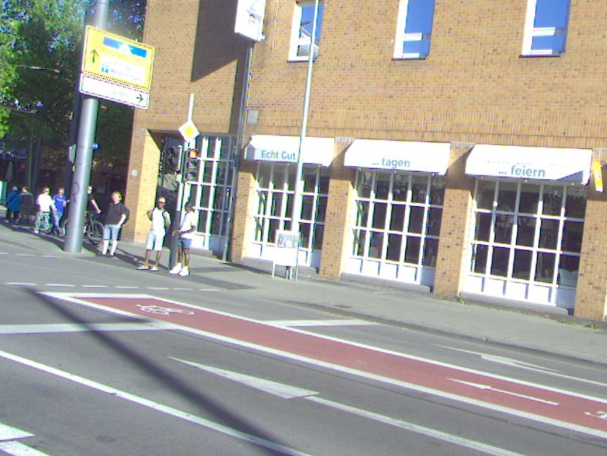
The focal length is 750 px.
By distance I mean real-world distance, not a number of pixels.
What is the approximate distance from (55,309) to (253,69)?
1421cm

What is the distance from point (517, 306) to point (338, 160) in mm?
6874

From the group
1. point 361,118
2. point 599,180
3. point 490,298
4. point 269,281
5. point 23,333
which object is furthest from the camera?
point 361,118

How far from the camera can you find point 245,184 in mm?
23969

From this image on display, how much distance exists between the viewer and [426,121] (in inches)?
779

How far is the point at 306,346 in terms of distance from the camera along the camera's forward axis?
34.2 ft

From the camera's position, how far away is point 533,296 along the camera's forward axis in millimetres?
17681

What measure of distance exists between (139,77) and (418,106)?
8.60 meters

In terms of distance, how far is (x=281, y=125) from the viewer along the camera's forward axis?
23.2 metres

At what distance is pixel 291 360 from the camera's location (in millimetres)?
9150

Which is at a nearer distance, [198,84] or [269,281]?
[269,281]

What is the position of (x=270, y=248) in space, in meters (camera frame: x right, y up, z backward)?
(-0.93, -0.62, -23.43)

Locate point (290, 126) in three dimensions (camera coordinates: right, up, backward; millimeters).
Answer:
(-326, 2912, -22954)

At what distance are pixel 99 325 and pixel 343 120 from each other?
12726 millimetres

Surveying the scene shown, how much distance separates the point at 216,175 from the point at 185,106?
8.62 ft

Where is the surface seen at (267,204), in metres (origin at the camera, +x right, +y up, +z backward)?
(-1.07, 0.70, -24.27)

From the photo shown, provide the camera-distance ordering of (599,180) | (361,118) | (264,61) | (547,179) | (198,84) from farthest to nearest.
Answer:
1. (198,84)
2. (264,61)
3. (361,118)
4. (547,179)
5. (599,180)

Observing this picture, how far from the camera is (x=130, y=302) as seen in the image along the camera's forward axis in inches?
515

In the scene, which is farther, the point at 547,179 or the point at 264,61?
the point at 264,61

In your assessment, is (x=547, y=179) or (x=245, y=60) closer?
(x=547, y=179)

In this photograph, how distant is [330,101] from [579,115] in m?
7.60

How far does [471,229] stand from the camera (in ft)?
62.0

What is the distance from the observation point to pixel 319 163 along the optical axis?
2162 cm
